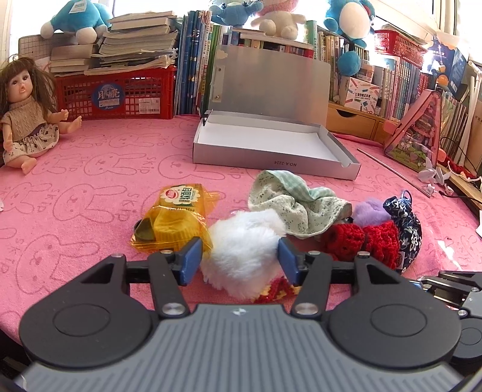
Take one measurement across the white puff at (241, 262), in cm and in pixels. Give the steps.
Real span ≈ 6.5 cm
Edges: (238, 299), (246, 211)
Apparent span = √((246 - 238)² + (299 - 211)²) = 88 px
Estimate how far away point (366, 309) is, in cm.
5.3
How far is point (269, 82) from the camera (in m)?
0.541
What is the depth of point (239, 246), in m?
0.148
